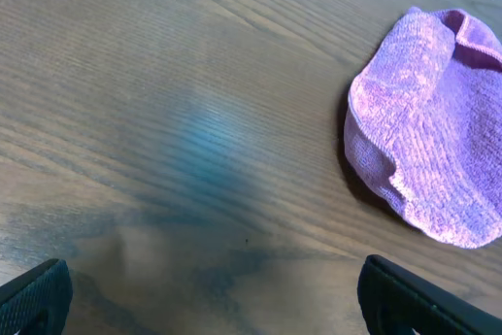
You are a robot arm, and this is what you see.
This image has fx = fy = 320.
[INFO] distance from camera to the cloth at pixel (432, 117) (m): 0.296
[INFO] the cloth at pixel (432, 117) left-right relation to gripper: right
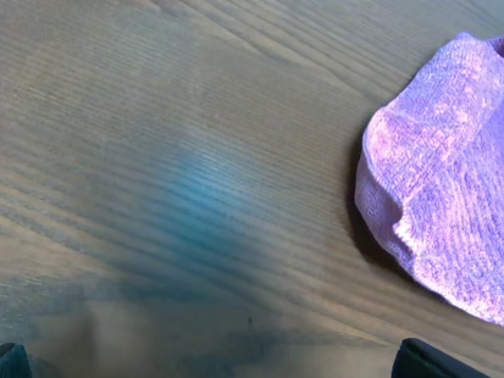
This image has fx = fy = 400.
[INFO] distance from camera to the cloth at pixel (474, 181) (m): 0.280
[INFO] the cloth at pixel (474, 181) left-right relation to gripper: right
